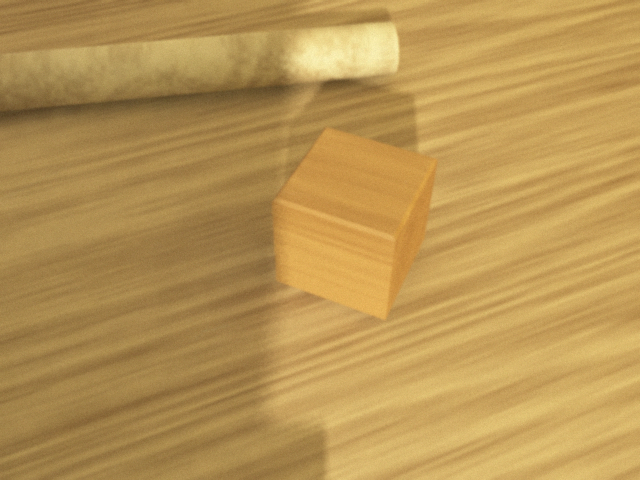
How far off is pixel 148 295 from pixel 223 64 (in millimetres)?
121

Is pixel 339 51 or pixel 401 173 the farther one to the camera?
pixel 339 51

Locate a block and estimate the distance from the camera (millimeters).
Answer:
[352, 220], 221 millimeters

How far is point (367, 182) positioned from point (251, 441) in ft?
0.296

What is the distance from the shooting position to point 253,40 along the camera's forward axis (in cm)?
32.2

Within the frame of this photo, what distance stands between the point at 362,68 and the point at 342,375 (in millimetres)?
161

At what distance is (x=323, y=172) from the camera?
0.236m

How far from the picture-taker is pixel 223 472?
0.684 feet

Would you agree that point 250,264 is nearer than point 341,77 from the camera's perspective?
Yes

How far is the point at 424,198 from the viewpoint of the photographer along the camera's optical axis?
0.794 feet

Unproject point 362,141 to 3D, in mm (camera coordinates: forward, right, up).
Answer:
(247, 15, 34)

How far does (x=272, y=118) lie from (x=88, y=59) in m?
0.085

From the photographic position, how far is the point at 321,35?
326 mm

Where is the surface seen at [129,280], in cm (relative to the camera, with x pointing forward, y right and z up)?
(25.8, -7.0, -1.5)

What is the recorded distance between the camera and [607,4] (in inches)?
15.65

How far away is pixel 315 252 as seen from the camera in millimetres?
236

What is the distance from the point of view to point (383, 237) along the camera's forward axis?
0.712 ft

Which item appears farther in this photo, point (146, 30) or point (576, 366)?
point (146, 30)
